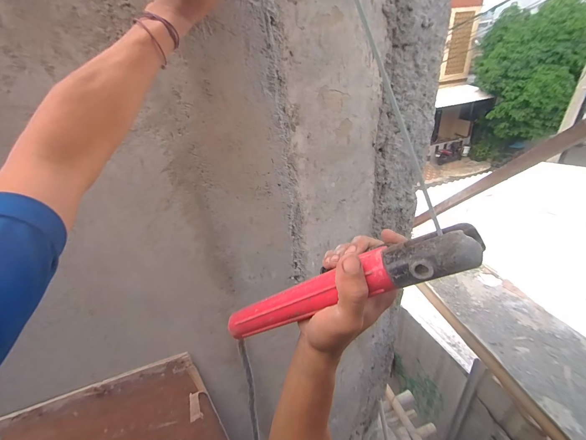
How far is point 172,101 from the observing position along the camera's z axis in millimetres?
420

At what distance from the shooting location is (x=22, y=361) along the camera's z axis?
544mm

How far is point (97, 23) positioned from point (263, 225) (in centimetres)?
40.5

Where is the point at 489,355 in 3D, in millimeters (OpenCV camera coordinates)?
(746, 514, 998)

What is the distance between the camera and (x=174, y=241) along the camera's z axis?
20.73 inches

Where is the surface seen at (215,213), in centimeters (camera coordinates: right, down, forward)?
(-15.6, -1.3, 52.8)

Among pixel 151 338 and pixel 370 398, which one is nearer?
pixel 151 338

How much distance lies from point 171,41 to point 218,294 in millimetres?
498

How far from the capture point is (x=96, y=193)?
442 millimetres

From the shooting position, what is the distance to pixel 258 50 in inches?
16.58

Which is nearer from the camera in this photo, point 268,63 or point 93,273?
point 268,63

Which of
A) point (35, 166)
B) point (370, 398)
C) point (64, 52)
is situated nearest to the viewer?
point (35, 166)

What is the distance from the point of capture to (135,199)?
0.469 meters

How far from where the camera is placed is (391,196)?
821 mm

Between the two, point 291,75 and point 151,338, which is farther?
point 151,338

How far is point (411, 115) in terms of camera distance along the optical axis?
2.345 ft

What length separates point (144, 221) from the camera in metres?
0.492

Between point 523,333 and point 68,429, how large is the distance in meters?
1.498

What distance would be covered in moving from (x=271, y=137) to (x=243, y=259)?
0.906ft

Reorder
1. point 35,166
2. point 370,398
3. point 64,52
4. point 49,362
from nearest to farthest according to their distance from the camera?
point 35,166 < point 64,52 < point 49,362 < point 370,398

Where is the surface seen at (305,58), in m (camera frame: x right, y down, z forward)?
(0.023, -0.290, 0.473)

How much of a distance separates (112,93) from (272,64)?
253 millimetres

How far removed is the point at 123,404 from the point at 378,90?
994mm
